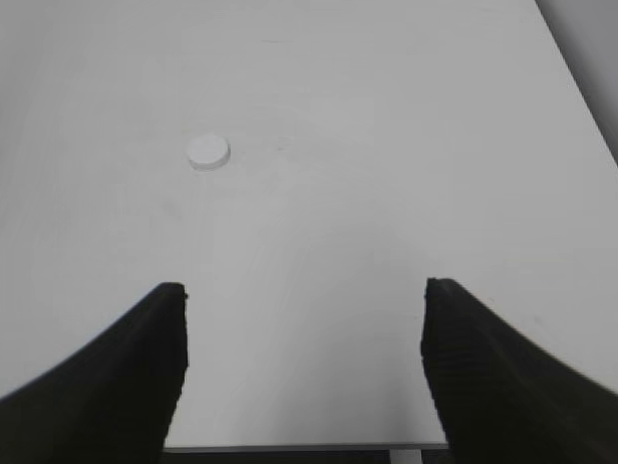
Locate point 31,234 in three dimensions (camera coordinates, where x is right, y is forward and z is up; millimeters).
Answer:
(-233, 418, -2)

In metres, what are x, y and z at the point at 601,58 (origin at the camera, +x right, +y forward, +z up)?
(0.316, 0.528, 0.187)

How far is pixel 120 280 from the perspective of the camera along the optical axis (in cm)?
39.3

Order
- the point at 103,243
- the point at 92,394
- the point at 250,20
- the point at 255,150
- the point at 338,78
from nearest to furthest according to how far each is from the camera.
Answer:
the point at 92,394 < the point at 103,243 < the point at 255,150 < the point at 338,78 < the point at 250,20

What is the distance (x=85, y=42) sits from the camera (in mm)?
562

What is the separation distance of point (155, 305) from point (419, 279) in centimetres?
31.4

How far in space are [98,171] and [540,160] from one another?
1.345ft

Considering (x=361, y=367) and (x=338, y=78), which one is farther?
(x=338, y=78)

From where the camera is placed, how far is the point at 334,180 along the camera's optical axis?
449 mm

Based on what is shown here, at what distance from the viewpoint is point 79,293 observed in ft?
1.27

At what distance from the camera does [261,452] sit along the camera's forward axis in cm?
32.6

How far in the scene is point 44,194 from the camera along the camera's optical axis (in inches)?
17.37

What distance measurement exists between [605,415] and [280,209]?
371mm

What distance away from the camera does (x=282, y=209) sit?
0.43 metres

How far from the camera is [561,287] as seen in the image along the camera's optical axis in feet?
1.27

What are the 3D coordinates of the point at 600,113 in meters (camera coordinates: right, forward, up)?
(0.305, 0.514, 0.124)

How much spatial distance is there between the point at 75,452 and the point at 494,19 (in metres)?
0.64

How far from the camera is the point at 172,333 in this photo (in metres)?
0.11

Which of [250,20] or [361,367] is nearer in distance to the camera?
[361,367]

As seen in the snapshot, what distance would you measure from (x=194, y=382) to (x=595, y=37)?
0.55 meters

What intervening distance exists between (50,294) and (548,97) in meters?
0.50

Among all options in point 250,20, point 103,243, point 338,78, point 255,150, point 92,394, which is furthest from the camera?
point 250,20
